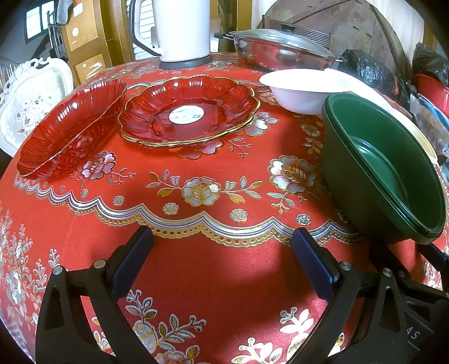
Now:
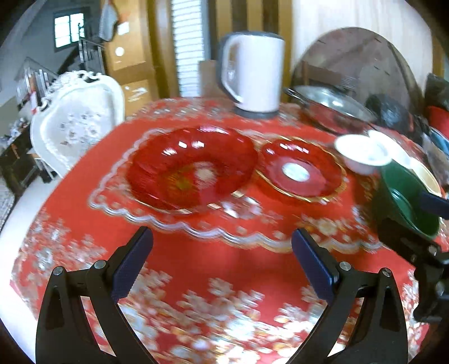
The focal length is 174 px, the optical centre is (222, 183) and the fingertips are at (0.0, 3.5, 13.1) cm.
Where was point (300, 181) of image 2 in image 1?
[185, 123]
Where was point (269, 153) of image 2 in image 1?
[153, 96]
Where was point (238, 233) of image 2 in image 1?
[81, 197]
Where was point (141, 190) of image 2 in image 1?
[28, 160]
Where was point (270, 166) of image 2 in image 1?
[150, 114]
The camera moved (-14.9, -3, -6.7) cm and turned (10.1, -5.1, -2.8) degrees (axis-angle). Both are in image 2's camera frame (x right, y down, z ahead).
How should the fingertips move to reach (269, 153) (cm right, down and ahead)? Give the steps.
Match in image 1: (153, 96)
Lens distortion: too large to triangulate
Depth ≈ 28.7 cm
Right of the camera ≈ 8.1 cm
Down from the camera ≈ -5.2 cm
From the fingertips = (right, down, depth) − fingertips = (8.1, -5.2, 28.7) − (0.0, 3.5, 13.1) = (8.1, -8.7, 15.6) cm
Is that point where the fingertips would close? no
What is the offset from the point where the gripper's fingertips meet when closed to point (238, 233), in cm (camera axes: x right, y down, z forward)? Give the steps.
Match in image 1: (81, 197)
Lens distortion: too large to triangulate
Depth ≈ 20.6 cm
Right of the camera ≈ 2.0 cm
Down from the camera ≈ 6.1 cm
From the fingertips = (right, down, depth) − fingertips = (2.0, 6.1, 20.6) − (0.0, 3.5, 13.1) = (2.0, 2.6, 7.5) cm
Is that point where the fingertips would close? no
